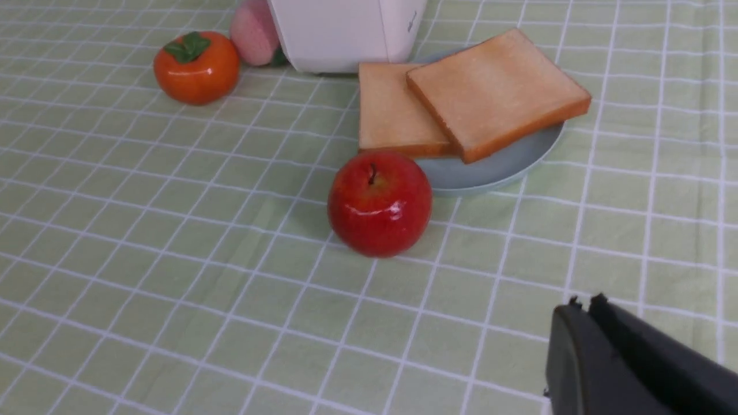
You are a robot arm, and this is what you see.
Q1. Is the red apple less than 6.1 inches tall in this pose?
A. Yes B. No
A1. A

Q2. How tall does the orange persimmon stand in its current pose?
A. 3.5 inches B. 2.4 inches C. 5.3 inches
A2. B

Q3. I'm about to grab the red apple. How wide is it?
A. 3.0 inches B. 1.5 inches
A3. A

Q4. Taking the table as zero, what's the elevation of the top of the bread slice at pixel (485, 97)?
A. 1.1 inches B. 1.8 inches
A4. B

